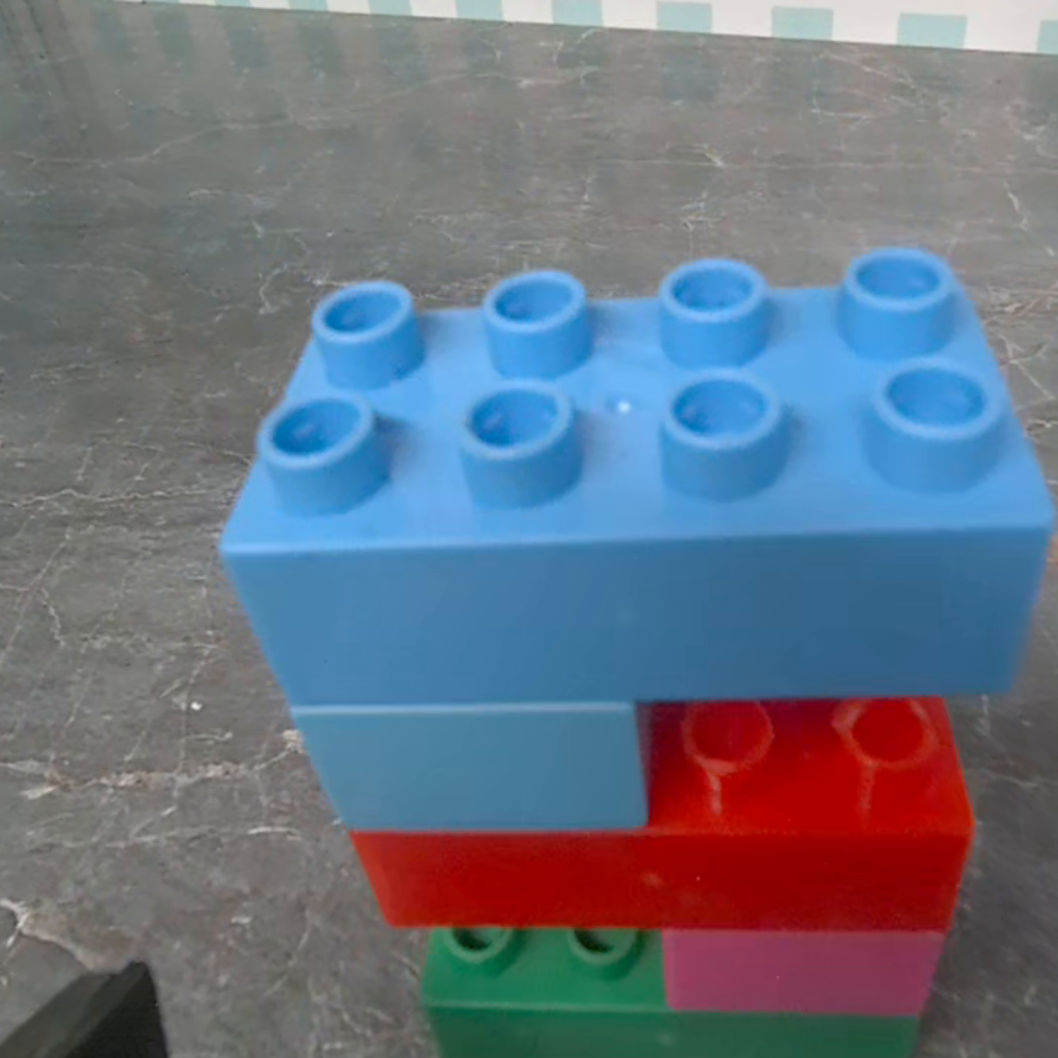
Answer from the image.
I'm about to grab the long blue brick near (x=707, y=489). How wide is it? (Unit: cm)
3.5 cm

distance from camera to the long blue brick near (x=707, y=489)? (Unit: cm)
7.5 cm

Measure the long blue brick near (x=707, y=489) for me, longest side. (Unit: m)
0.063 m

